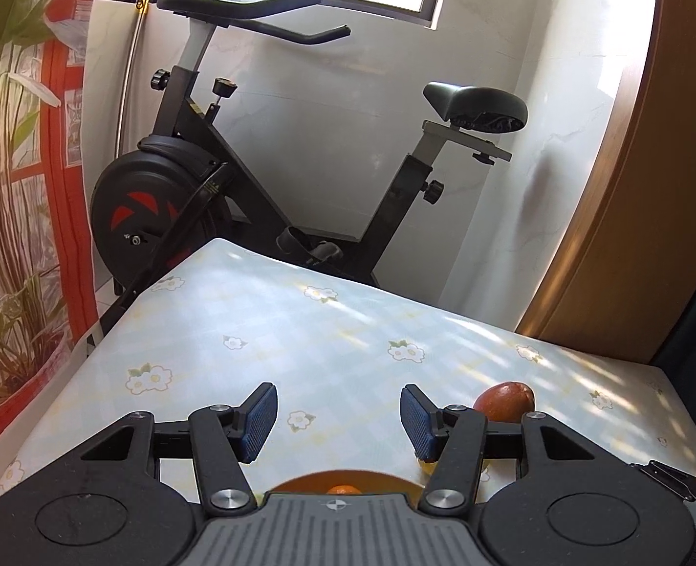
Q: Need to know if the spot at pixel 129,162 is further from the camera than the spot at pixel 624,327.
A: yes
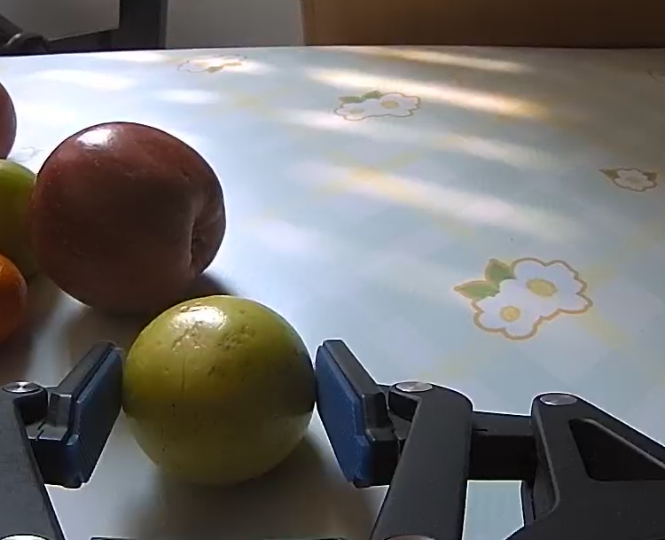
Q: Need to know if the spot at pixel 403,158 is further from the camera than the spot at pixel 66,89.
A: no
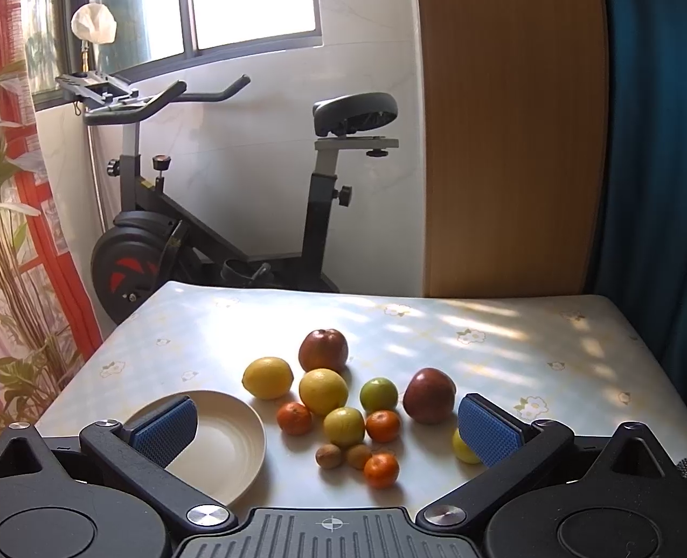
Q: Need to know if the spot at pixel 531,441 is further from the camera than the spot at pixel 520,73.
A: no
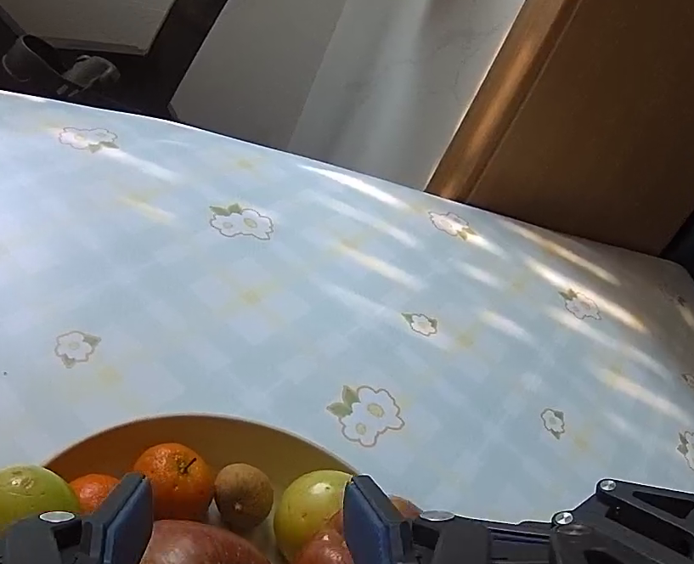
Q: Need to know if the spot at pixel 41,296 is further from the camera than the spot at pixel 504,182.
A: no
